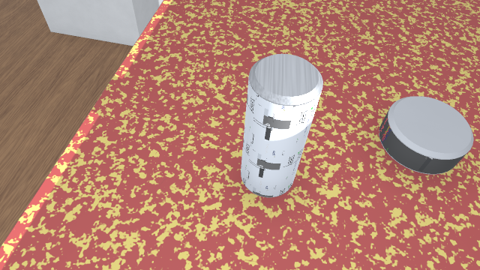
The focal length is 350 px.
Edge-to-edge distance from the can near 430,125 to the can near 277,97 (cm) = 11
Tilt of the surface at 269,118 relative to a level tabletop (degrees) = 90
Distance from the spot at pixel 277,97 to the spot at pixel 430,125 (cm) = 21
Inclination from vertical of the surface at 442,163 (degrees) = 0
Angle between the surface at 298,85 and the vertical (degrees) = 90
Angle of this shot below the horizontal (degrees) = 51
